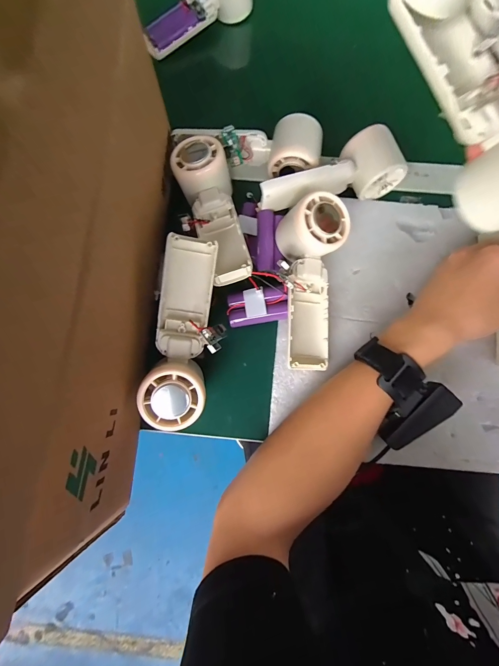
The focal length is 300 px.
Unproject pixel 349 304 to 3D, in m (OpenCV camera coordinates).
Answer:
(0.105, -0.030, 0.317)

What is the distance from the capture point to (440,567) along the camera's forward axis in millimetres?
340

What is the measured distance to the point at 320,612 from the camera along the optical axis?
310 millimetres

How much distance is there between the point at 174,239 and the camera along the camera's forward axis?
0.257 metres

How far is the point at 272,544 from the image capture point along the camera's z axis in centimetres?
22.0

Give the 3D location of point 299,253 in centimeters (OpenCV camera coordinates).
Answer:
(4.9, -7.8, 29.3)

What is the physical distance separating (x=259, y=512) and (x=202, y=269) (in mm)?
205

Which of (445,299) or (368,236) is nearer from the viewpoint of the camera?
(445,299)

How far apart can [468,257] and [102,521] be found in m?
0.369

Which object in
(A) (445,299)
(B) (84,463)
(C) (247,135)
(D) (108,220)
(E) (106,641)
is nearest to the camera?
(B) (84,463)

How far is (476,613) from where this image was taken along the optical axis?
8.68 inches

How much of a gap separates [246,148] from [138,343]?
0.800 ft

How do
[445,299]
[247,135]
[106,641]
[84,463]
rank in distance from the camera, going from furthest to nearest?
[106,641]
[247,135]
[445,299]
[84,463]

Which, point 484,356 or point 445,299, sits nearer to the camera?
point 445,299

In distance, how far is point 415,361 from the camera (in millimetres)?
242

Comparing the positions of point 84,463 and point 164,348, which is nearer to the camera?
point 84,463

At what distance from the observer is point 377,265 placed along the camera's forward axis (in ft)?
1.075

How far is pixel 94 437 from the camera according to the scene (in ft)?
0.641

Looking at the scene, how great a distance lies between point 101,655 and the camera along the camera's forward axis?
87.7 cm

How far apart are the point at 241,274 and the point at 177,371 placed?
10.7cm

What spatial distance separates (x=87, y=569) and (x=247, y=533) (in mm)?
1044

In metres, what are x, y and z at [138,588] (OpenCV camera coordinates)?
(-0.333, 0.767, 0.900)

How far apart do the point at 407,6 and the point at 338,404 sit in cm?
26.4
